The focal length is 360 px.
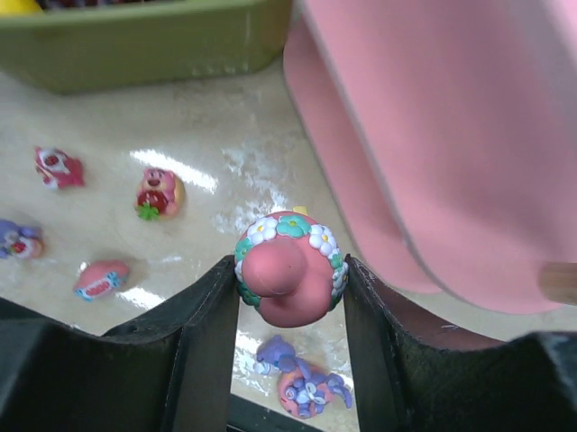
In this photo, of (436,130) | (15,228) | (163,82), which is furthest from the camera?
(163,82)

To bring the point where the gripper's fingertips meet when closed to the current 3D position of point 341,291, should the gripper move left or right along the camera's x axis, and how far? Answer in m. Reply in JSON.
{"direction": "right", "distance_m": 0.019}

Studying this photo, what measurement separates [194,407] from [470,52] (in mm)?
314

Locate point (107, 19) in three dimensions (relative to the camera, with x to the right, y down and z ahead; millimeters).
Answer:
(-156, -168, 291)

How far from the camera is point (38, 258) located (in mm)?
422

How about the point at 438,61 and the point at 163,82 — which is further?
the point at 163,82

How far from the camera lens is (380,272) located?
424 millimetres

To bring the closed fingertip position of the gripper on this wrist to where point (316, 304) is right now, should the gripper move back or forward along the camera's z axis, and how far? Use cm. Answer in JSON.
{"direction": "back", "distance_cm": 2.8}

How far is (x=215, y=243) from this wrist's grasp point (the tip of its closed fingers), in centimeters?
30.7

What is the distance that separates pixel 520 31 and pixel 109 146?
17.73 inches

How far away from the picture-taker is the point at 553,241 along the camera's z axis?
0.881 feet

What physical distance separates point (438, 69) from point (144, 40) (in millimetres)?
268

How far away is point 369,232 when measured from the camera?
428mm

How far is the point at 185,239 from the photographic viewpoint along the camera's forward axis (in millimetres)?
438

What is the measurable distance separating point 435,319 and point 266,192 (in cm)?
38.1

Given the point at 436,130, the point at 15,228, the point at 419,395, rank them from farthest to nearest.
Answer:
the point at 15,228 > the point at 436,130 > the point at 419,395

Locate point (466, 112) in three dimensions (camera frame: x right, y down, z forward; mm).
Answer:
(134, -86, 275)

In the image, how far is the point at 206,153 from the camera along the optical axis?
451 mm

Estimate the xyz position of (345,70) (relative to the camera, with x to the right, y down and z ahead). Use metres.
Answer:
(0.038, -0.116, 0.271)

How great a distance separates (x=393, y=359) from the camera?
0.07m

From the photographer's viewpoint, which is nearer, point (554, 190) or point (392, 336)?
point (392, 336)

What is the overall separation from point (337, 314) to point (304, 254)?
0.34 m

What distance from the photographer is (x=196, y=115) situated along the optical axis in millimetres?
455

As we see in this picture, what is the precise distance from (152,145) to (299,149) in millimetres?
187

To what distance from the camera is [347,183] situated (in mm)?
433

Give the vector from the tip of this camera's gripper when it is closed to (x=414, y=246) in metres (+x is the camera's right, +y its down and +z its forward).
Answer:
(0.089, 0.000, 0.112)
